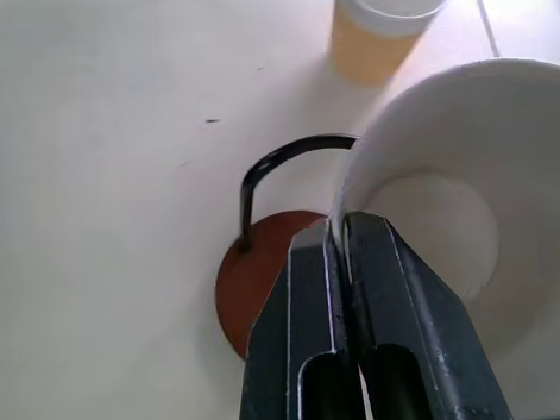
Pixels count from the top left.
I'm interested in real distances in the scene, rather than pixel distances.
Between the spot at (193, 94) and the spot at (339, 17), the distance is four inches.
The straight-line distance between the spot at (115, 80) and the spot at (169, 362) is seven inches.
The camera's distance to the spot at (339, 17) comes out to twelve inches.
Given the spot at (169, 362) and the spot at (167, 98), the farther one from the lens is the spot at (167, 98).
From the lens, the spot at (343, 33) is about twelve inches away.
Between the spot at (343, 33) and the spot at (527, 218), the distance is nine inches.
